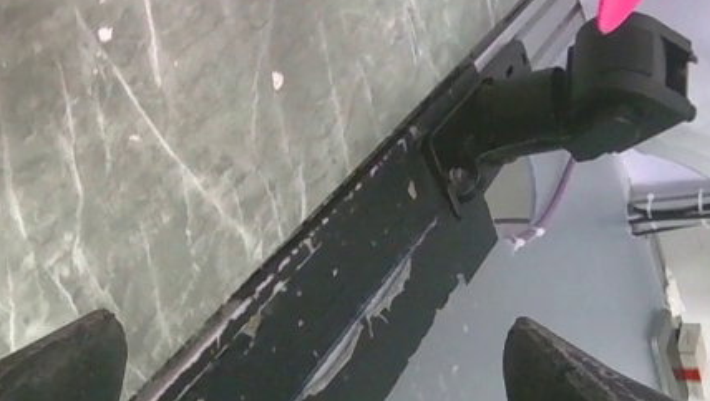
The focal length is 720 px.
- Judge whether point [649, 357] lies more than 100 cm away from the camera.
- No.
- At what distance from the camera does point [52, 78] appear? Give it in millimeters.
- Depth: 289 mm.
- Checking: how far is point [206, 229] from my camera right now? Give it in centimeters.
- The depth is 34.2 cm.
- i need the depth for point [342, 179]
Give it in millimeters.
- Close to 430 mm.
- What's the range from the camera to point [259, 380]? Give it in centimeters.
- I'd say 35.4 cm.
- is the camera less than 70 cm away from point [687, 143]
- Yes.
